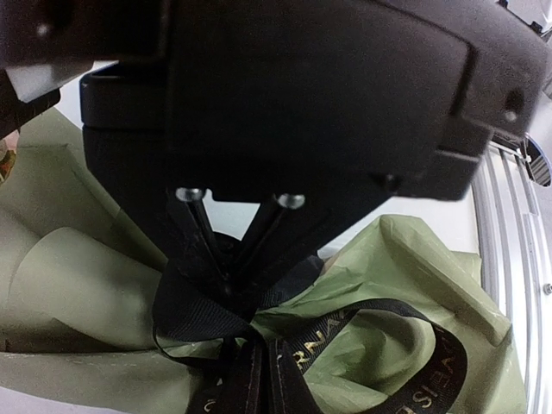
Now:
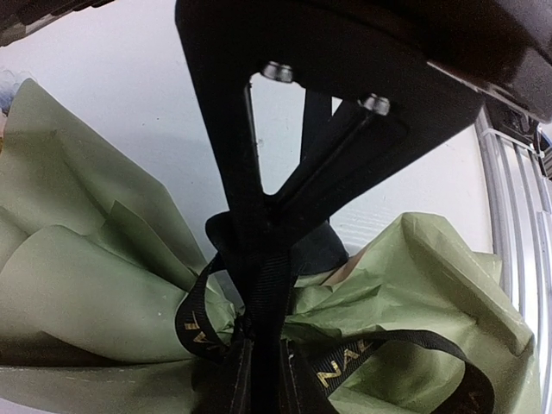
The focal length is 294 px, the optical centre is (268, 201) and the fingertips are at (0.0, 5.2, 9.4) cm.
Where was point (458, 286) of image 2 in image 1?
[435, 282]
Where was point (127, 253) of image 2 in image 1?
[132, 252]
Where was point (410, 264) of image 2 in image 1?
[390, 263]
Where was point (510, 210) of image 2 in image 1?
[495, 214]
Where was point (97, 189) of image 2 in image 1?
[104, 195]
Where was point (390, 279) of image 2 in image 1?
[371, 277]
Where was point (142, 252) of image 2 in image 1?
[145, 252]
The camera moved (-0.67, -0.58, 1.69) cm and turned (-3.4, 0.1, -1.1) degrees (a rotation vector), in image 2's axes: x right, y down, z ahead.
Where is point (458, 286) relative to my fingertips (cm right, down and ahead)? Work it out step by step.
Same point in image 1: (435, 282)
Lens distortion: too large to triangulate
Depth by eye: about 12.4 cm
Right of the camera: about 9.7 cm
Down from the camera: about 4.3 cm
Offset = (right, down, depth) - fingertips = (9.7, 4.3, 12.4) - (0.0, 5.2, 9.4) = (9.7, -0.9, 3.0) cm
Is that point where the fingertips would close? no
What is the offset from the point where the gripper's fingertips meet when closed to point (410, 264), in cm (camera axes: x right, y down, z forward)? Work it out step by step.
Same point in image 1: (390, 263)
Lens distortion: too large to triangulate
Depth by eye: about 14.2 cm
Right of the camera: about 7.5 cm
Down from the camera: about 3.3 cm
Offset = (right, down, depth) - fingertips = (7.5, 3.3, 14.2) - (0.0, 5.2, 9.4) = (7.5, -1.9, 4.8) cm
Is that point where the fingertips would close? no
